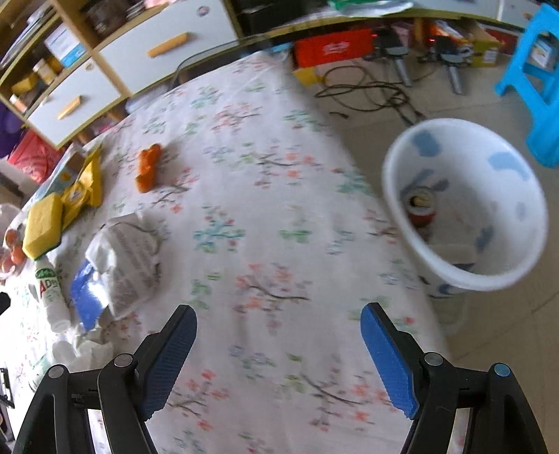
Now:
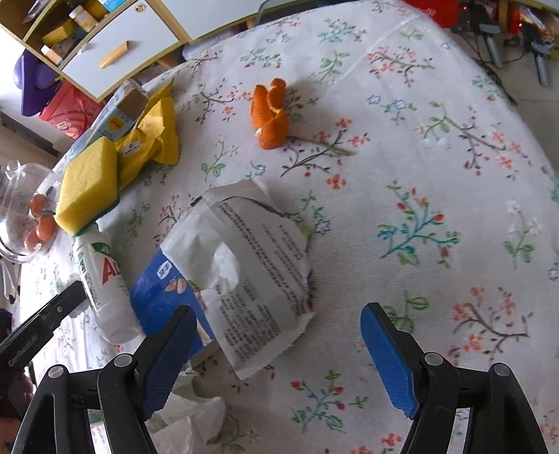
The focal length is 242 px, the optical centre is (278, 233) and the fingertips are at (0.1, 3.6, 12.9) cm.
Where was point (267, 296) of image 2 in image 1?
[130, 274]
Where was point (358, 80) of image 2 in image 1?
[203, 137]
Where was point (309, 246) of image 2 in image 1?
[159, 248]
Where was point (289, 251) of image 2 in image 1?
[146, 251]
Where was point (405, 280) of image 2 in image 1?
[207, 263]
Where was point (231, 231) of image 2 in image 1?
[115, 241]
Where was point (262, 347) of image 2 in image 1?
[130, 305]
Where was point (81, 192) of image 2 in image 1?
[39, 234]
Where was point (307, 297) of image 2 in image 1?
[155, 276]
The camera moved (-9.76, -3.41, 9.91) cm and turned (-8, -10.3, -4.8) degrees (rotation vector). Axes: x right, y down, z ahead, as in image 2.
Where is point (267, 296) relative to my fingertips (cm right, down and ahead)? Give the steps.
Same point in image 1: (130, 274)
Lens distortion: too large to triangulate
Depth: about 12.0 cm
Right of the camera = (x - centre x) * depth / focal length = (267 - 278) * 12.0 / 242 = -0.5 cm
Down from the camera = (y - centre y) * depth / focal length = (296 - 233) * 12.0 / 242 = 3.1 cm
Offset = (right, down, depth) - fingertips = (-0.5, 3.1, 12.0) - (0.1, 3.6, 12.9) = (-0.6, -0.5, -0.9) cm
Is that point where the fingertips would close? yes
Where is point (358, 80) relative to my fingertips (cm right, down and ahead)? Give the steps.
Same point in image 1: (203, 137)
Lens distortion: too large to triangulate
Depth: about 16.4 cm
Right of the camera: about 6.6 cm
Down from the camera: about -12.7 cm
Offset = (right, down, depth) - fingertips = (6.6, -12.7, 16.4) - (0.1, 3.6, 12.9) = (6.5, -16.3, 3.5) cm
Is that point where the fingertips would close? no
